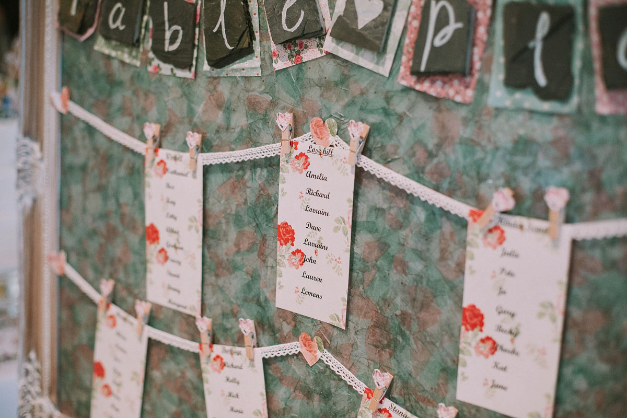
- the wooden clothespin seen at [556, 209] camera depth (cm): 40.7
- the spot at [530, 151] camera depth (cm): 41.8
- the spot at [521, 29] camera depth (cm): 41.0
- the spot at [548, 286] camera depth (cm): 41.7
